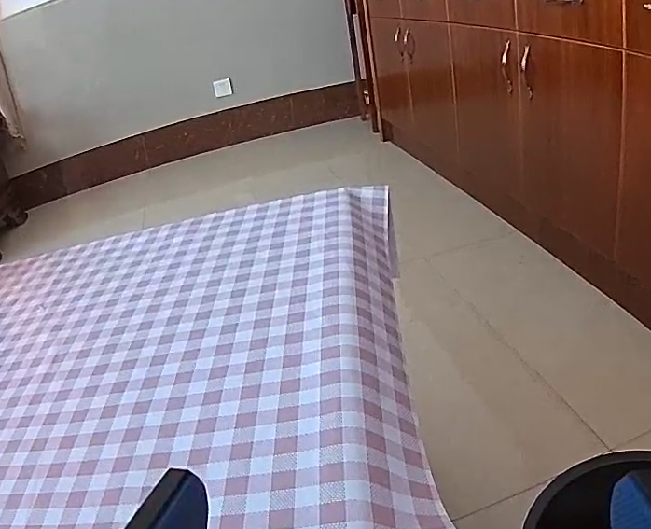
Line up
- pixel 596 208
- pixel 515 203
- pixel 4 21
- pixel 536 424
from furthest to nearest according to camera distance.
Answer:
pixel 4 21 > pixel 515 203 > pixel 596 208 > pixel 536 424

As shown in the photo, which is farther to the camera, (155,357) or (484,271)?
(484,271)

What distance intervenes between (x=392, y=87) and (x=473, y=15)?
801mm

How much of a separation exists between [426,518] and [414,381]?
0.79 meters

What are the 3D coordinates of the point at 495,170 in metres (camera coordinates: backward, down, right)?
(-1.549, -0.271, 0.471)

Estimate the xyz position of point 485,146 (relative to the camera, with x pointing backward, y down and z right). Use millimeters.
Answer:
(-1566, -343, 446)

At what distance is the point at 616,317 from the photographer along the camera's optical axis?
43.63 inches

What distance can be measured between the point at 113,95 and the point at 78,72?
0.734 ft

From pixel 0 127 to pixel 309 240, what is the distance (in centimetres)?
258.4

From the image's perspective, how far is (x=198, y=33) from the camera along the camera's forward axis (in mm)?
2616

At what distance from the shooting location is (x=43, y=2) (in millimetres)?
2359

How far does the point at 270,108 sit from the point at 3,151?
1419 mm

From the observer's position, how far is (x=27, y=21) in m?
2.38

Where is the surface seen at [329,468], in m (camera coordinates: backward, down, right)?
(-0.317, 0.117, 0.001)

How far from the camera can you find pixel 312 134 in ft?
9.13

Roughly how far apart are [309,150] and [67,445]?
227.0 centimetres

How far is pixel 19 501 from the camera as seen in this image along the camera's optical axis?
340 mm

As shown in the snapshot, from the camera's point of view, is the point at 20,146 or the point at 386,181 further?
the point at 20,146

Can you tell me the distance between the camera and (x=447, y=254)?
1.49 metres

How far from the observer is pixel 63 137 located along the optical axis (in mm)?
2681

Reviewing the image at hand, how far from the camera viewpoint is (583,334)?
3.563 ft

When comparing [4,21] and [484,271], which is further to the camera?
[4,21]

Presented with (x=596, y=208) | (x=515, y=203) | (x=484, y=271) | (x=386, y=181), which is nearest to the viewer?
(x=596, y=208)
